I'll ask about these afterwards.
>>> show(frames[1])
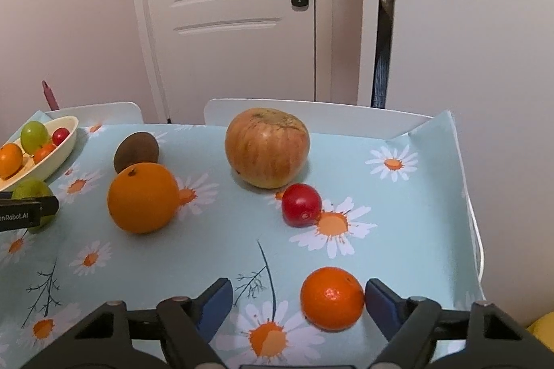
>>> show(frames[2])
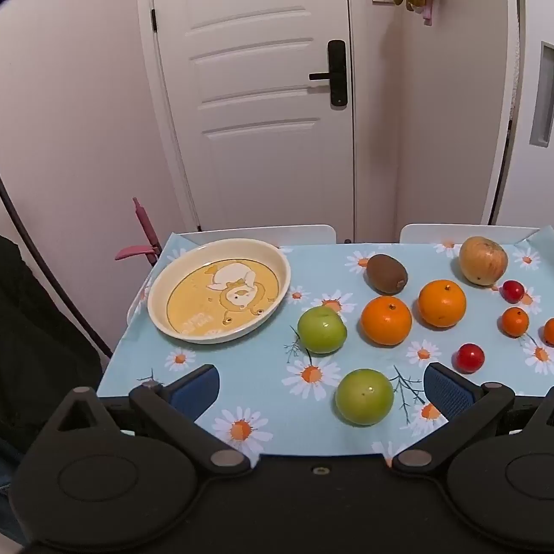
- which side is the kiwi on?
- Right.
